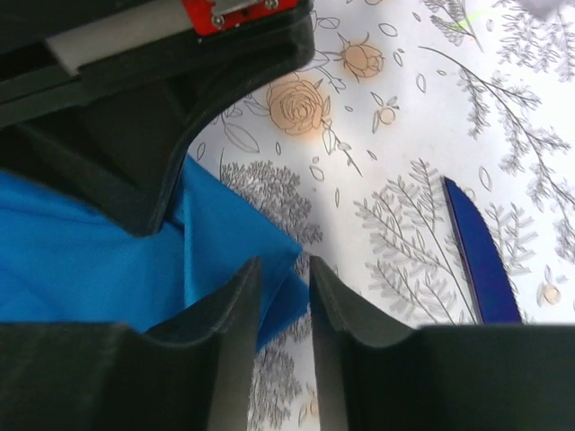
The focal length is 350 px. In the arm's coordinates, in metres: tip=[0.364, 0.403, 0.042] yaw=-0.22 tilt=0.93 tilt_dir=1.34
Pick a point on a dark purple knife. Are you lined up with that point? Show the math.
Dark purple knife: at (481, 260)
Where the gripper would land if it went straight down: (284, 263)
Offset right in the image ~ 0.095 m
Offset up in the image ~ 0.001 m
Image right, in the arm's axes = (cos(yaw), sin(yaw)) = (cos(-0.22), sin(-0.22)) = (0.976, -0.218)
Image up, in the arm's axes = (-sin(yaw), cos(yaw)) = (0.218, 0.976)
Move = offset right * image right + offset up * image up = 0.095 * (0.976, -0.218) + 0.001 * (0.218, 0.976) = (0.093, -0.020) m
New position = tip + move = (0.364, 0.403) + (0.093, -0.020) = (0.457, 0.383) m
Length of the move = sqrt(0.093**2 + (-0.020)**2) = 0.095 m
Lined up (within 0.02 m)? 0.095 >= 0.02, so no
